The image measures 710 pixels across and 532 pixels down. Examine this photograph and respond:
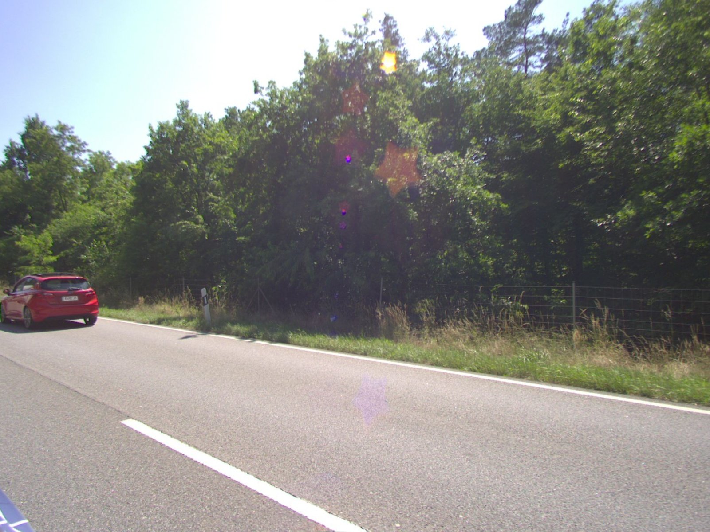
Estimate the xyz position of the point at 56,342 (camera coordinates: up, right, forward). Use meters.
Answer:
(-1.62, -6.55, 9.40)

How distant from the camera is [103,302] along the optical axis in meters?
10.5

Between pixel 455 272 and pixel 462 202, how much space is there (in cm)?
211

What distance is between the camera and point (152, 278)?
22.1 m

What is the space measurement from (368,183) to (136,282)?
1523 centimetres

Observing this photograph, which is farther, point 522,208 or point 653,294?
point 522,208

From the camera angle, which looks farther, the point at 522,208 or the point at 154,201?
the point at 154,201

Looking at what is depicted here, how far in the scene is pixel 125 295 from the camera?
11189 mm

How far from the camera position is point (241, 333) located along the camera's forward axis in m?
10.2

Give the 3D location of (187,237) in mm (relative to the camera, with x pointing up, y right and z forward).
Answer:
(1447, -8645, 22485)

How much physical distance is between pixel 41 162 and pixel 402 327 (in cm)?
5312

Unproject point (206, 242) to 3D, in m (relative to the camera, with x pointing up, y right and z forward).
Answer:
(1.15, -7.53, 22.14)

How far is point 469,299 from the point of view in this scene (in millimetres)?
13128

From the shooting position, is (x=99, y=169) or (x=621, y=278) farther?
(x=99, y=169)

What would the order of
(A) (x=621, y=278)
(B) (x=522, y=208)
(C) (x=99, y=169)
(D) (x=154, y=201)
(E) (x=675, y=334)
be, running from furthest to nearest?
(C) (x=99, y=169) > (D) (x=154, y=201) > (A) (x=621, y=278) > (B) (x=522, y=208) > (E) (x=675, y=334)

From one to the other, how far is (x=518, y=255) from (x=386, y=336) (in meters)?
7.85

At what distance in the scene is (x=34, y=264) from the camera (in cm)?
3976

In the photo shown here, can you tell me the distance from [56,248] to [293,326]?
39564mm

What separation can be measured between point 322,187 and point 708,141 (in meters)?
10.0

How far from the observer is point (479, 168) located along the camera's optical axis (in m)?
13.3

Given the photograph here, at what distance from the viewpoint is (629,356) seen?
764cm

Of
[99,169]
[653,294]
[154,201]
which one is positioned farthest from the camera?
[99,169]

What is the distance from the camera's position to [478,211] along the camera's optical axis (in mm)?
15190
